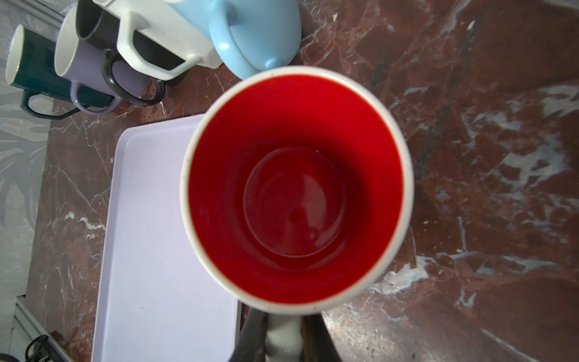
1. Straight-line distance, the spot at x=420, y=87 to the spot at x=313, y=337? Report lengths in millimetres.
169
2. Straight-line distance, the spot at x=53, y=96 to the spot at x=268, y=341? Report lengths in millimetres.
489
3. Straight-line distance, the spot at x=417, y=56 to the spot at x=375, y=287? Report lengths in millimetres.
165
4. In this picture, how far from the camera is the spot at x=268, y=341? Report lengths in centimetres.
6.5
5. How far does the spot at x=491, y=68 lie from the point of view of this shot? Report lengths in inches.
5.2
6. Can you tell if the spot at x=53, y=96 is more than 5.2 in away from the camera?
yes
